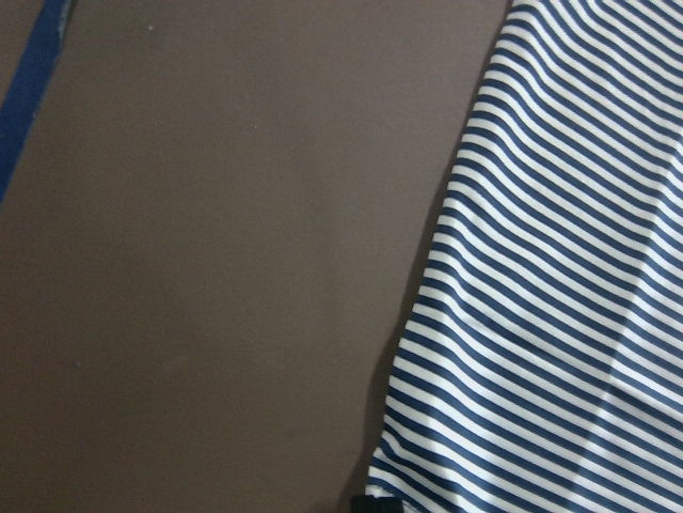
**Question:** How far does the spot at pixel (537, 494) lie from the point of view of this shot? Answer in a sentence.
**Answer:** The camera sees the spot at pixel (537, 494) at a depth of 18.7 cm.

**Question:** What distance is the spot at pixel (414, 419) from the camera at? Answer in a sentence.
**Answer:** The z-distance from the camera to the spot at pixel (414, 419) is 17.3 cm.

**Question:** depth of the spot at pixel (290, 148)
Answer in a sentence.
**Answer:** The spot at pixel (290, 148) has a depth from the camera of 17.6 cm.

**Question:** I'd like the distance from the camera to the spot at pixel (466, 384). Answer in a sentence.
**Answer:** The distance between the lens and the spot at pixel (466, 384) is 18.1 cm.

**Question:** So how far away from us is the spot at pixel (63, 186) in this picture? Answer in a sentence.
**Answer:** From the viewpoint of this photo, the spot at pixel (63, 186) is 16.0 cm away.

